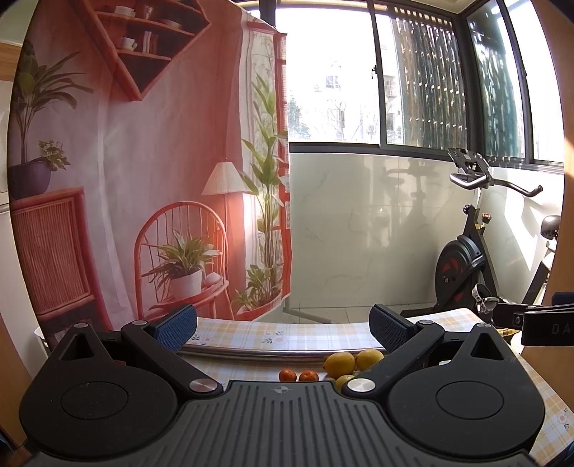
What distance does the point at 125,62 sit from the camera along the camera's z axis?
21.58 inches

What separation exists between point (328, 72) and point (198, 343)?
1674 millimetres

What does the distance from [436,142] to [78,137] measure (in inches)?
79.07

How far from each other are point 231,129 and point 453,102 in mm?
1678

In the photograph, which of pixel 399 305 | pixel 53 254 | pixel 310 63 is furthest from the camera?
pixel 399 305

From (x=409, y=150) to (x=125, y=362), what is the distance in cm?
179.5

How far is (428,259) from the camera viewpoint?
5.303 ft

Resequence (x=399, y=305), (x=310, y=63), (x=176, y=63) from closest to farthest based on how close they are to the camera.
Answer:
1. (x=176, y=63)
2. (x=310, y=63)
3. (x=399, y=305)

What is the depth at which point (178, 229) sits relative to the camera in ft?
2.751

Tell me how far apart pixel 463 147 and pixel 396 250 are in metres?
0.975

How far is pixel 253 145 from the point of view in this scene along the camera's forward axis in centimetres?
110.7

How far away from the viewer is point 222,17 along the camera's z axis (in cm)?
79.0

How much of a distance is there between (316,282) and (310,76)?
132.3 cm

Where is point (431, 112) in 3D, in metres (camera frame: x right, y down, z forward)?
(1.077, -0.939, 1.551)

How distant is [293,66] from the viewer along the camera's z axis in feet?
4.799

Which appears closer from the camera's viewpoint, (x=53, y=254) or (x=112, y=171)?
(x=53, y=254)

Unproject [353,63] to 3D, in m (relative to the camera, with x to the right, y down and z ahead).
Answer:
(0.468, -1.180, 1.431)

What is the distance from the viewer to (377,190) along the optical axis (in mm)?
1533

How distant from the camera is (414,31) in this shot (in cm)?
135.0

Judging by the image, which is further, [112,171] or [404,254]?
[404,254]

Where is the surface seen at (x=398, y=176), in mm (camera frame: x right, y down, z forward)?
(717, -410, 1506)

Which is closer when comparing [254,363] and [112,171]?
[254,363]

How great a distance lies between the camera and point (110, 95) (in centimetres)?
54.5
